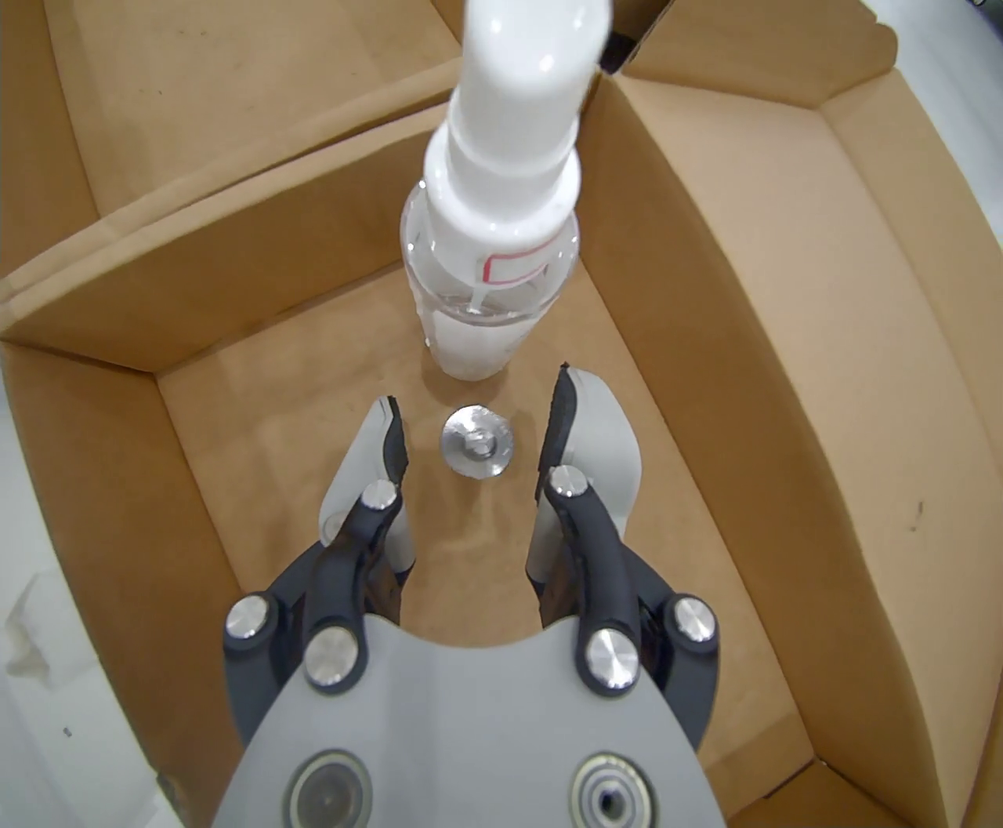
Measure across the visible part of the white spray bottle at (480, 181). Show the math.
Physical size: about 2.5 cm
Edge pixels: (424, 174), (577, 195)
Apparent size = sqrt((577 - 424)^2 + (195 - 174)^2) = 154 px
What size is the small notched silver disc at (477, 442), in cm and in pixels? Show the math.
Physical size: about 3.3 cm
Edge pixels: (443, 425), (510, 459)
Apparent size = sqrt((510 - 443)^2 + (459 - 425)^2) = 75 px
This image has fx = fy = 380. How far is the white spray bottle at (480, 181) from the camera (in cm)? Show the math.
Distance from the camera = focal length * physical size / apparent size = 380 * 2.5 / 154 = 6.2 cm
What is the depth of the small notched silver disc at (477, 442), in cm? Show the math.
Distance from the camera = focal length * physical size / apparent size = 380 * 3.3 / 75 = 16.7 cm
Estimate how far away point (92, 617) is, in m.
0.09
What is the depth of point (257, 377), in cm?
16.6
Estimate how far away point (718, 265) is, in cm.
11.7
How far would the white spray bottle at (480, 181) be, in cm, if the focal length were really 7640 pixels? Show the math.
Distance from the camera = focal length * physical size / apparent size = 7640 * 2.5 / 154 = 124.0 cm
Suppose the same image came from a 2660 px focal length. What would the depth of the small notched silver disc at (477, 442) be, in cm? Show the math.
Distance from the camera = focal length * physical size / apparent size = 2660 * 3.3 / 75 = 117.0 cm
